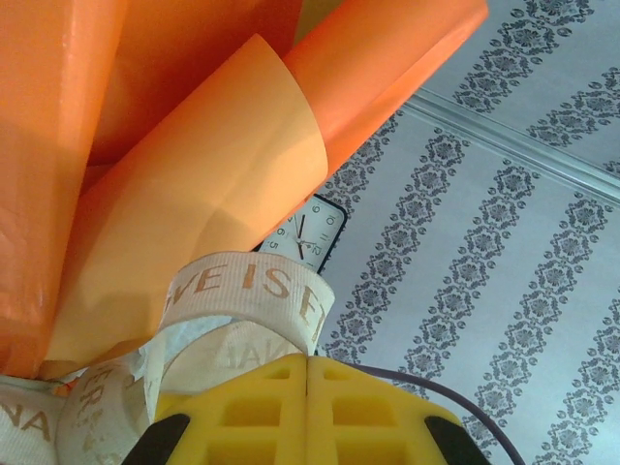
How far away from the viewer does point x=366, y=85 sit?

118 mm

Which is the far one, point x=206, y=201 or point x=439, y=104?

point x=439, y=104

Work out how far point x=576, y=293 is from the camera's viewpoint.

655 mm

